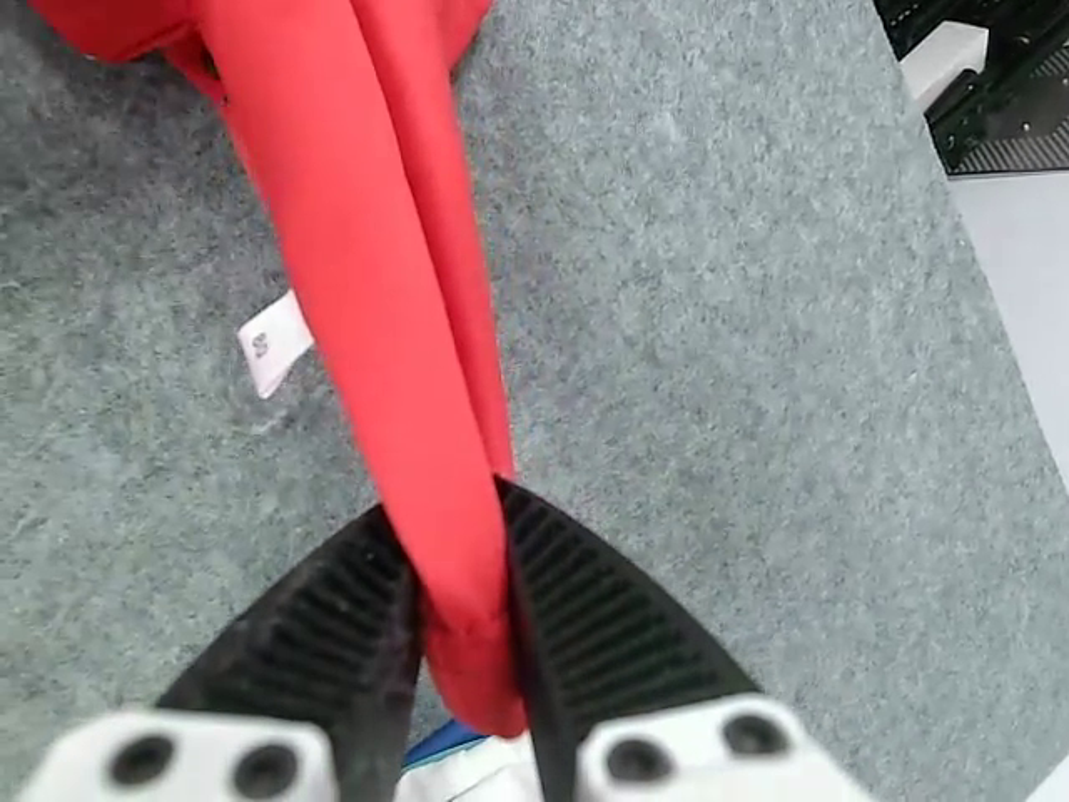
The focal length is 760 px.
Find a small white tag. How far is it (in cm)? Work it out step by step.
Location: (273, 343)
Endpoints: (254, 316), (291, 365)
Apparent span = sqrt((291 - 254)^2 + (365 - 316)^2) = 61 px
True span: about 2.0 cm
Distance from the camera = focal length * true span / apparent span = 760 * 2.0 / 61 = 24.9 cm
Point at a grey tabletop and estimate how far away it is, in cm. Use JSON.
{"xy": [752, 333], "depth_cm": 32.2}
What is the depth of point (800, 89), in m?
0.306
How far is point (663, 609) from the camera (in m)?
0.100
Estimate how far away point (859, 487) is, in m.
0.365
